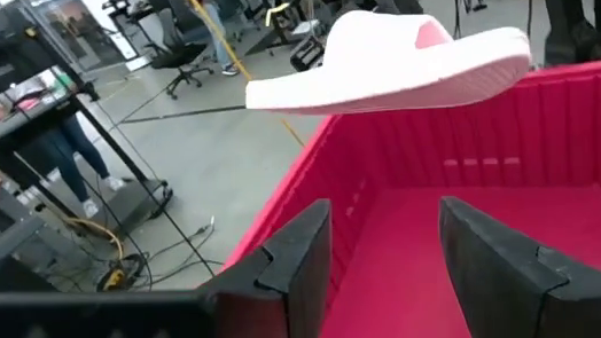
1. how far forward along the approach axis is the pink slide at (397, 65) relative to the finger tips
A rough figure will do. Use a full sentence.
The axial distance from the jaws to the pink slide at (397, 65) is 0.12 meters.
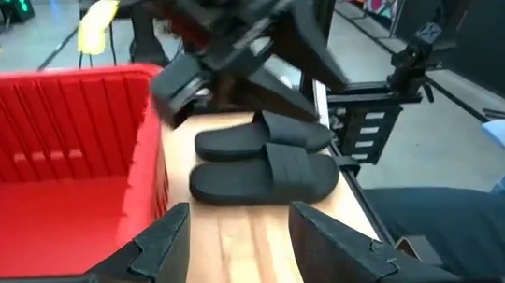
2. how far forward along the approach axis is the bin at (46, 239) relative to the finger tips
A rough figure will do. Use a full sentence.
The axial distance from the jaws to the bin at (46, 239) is 0.29 meters.
